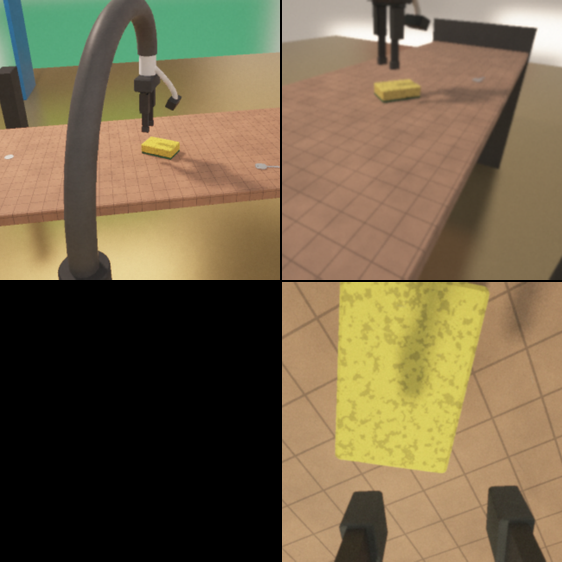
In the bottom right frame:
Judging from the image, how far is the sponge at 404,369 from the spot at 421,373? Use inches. I'd say 0.3 inches.
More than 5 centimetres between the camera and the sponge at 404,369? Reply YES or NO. YES.
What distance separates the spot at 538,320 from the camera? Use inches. I'd say 5.4 inches.
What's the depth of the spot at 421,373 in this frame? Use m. Maybe 0.121 metres.
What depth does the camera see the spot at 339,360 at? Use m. I'd estimate 0.119 metres.
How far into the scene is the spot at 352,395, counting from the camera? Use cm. I'd estimate 12.6 centimetres.
